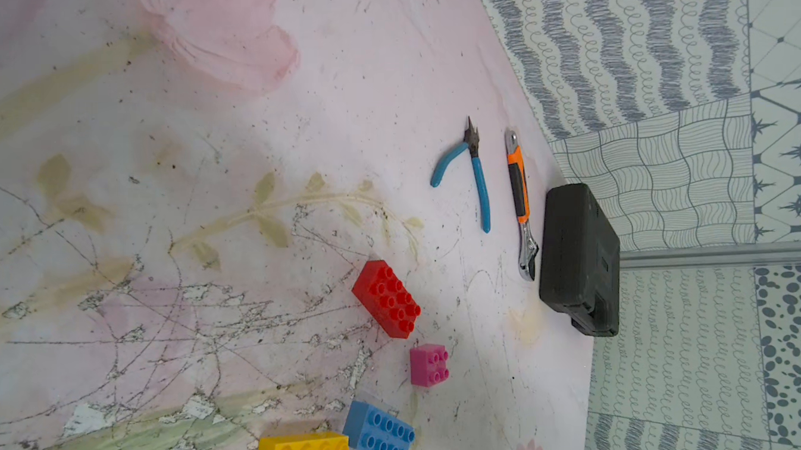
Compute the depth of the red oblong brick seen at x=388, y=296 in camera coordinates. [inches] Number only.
12.9
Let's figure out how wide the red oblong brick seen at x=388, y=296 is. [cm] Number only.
3.6
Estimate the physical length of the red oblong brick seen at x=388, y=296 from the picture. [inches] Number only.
2.7
